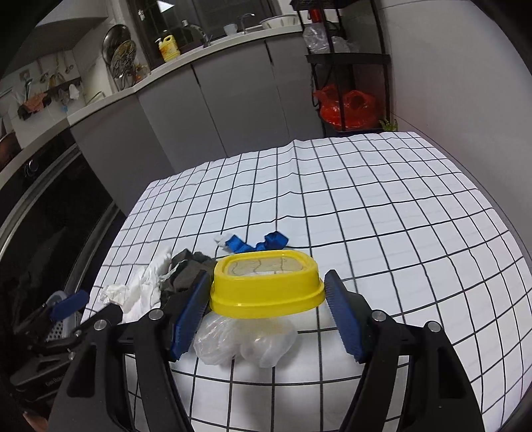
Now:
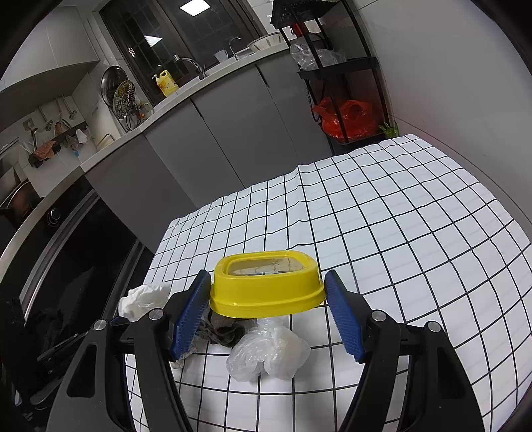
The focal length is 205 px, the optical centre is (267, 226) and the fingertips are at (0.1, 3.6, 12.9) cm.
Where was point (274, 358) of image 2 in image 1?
[255, 343]
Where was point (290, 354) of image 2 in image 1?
[274, 339]
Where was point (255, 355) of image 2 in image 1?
[232, 336]
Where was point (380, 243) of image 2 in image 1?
[377, 227]
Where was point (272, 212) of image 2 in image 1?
[261, 181]
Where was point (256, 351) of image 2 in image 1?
[233, 331]
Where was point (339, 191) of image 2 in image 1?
[336, 170]
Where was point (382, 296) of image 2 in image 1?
[379, 282]
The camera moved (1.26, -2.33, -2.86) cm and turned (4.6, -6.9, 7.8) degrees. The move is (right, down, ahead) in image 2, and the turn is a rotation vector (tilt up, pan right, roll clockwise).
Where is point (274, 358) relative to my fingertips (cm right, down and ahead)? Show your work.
In image 1: (255, 343)
Lens distortion: noticeable, but triangulation still works here
Corrected for the turn = (255, 343) rotated by (-4.6, 6.9, -7.8) degrees = (298, 365)
Parallax in x = 298 − 274 = 24 px
Pixels from centre = 298 − 267 = 31 px
Depth = (focal length × move right − pixels from centre × move ahead) ÷ parallax = (205 × 1.26 − 31 × (-2.86)) ÷ 24 = (258.3 − (-88.66)) ÷ 24 = 346.96 ÷ 24 = 14.5 cm
Right of the camera ≈ 0.6 cm
Down from the camera ≈ 11.0 cm
From the fingertips = (right, down, depth) − fingertips = (0.6, 11.0, 14.5) − (0.1, 3.6, 12.9) = (0.5, 7.4, 1.6) cm
Is that point where the fingertips would close? no
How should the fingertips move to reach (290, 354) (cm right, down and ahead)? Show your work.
In image 1: (274, 339)
Lens distortion: noticeable, but triangulation still works here
Corrected for the turn = (274, 339) rotated by (-4.6, 6.9, -7.8) degrees = (317, 360)
Parallax in x = 317 − 290 = 27 px
Pixels from centre = 317 − 267 = 50 px
Depth = (focal length × move right − pixels from centre × move ahead) ÷ parallax = (205 × 1.26 − 50 × (-2.86)) ÷ 27 = (258.3 − (-143)) ÷ 27 = 401.3 ÷ 27 = 14.9 cm
Right of the camera ≈ 1.9 cm
Down from the camera ≈ 10.8 cm
From the fingertips = (right, down, depth) − fingertips = (1.9, 10.8, 14.9) − (0.1, 3.6, 12.9) = (1.8, 7.2, 2.0) cm
Is that point where the fingertips would close? no
